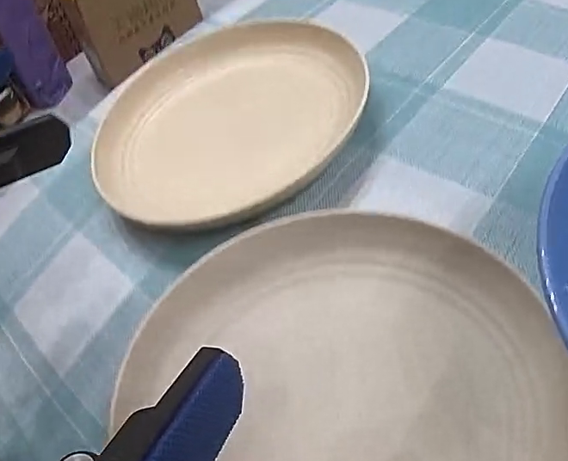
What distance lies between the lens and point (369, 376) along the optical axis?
227 mm

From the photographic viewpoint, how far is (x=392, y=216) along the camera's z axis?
9.71 inches

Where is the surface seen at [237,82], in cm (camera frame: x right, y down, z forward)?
(-4.0, -11.0, 39.1)

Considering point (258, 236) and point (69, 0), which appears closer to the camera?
point (258, 236)

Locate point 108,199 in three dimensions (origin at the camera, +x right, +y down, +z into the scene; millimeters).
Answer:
(-112, -18, 318)

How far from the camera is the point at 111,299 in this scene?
1.001ft

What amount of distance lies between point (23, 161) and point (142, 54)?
122.8 centimetres

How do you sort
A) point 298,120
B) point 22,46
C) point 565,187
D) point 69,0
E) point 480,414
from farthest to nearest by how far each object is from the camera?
point 22,46
point 69,0
point 298,120
point 480,414
point 565,187

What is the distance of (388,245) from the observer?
0.827 feet

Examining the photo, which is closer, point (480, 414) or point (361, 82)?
point (480, 414)

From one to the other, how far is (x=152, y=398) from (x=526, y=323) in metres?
0.17

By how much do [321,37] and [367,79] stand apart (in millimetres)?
79

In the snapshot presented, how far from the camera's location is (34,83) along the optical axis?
1350 mm

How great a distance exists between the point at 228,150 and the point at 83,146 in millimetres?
141

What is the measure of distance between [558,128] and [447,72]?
0.09m

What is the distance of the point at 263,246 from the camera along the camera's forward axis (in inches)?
10.47

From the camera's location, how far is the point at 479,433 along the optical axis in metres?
0.20

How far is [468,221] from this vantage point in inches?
10.54

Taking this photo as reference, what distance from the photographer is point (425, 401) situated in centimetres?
21.2

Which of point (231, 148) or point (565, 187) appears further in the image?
point (231, 148)

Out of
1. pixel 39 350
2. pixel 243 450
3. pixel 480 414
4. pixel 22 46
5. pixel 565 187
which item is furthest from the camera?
pixel 22 46

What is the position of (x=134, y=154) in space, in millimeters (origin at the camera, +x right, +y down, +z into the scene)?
(-111, -52, 370)

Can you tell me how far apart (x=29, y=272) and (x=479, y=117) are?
1.060 feet
